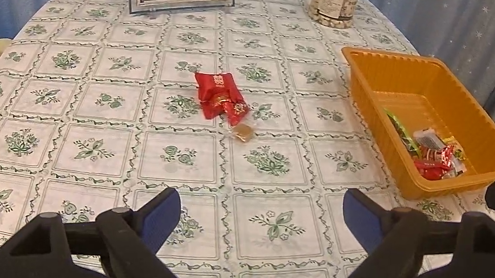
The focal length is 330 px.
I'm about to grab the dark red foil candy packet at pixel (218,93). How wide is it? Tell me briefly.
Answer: Close to 5.6cm.
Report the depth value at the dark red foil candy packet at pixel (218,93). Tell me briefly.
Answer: Roughly 42.9cm.
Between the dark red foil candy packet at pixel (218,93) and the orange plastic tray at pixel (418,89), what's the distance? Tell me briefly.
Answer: approx 35.8cm
